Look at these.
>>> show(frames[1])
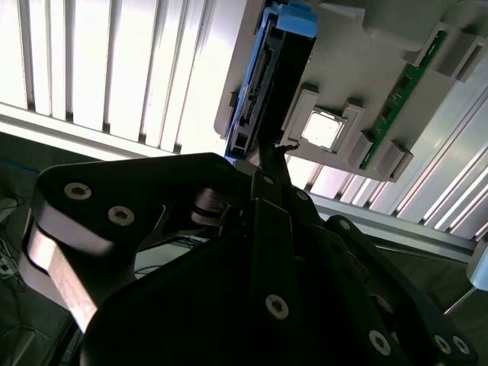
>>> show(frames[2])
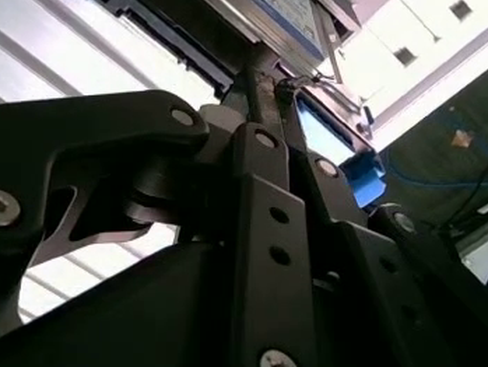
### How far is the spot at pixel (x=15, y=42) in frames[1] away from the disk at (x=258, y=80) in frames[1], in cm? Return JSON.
{"answer_cm": 28}

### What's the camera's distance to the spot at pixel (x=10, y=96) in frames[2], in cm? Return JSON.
{"answer_cm": 34}

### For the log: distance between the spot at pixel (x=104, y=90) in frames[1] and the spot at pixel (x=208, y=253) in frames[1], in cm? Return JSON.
{"answer_cm": 28}

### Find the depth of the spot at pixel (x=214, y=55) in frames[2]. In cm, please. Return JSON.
{"answer_cm": 16}

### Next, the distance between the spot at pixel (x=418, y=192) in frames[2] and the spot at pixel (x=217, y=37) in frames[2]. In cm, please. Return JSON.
{"answer_cm": 133}

